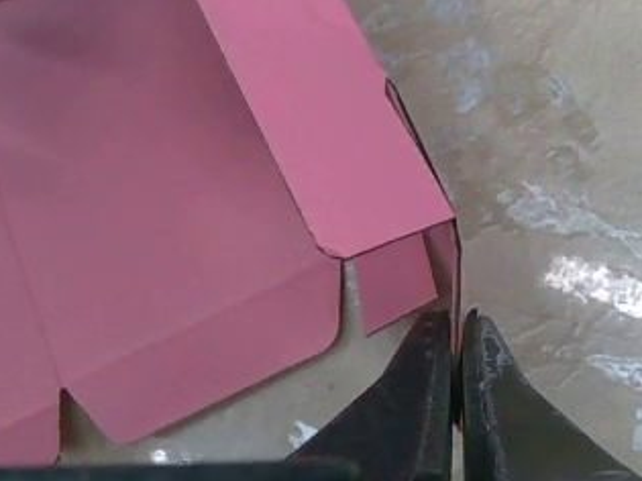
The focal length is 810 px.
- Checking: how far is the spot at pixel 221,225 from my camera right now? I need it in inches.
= 8.6
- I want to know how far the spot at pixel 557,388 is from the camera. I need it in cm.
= 18.9
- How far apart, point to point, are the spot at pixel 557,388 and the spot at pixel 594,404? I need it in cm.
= 1.0
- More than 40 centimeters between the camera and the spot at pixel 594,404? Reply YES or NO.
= NO
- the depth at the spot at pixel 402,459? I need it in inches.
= 3.2
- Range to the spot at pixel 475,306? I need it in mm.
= 200
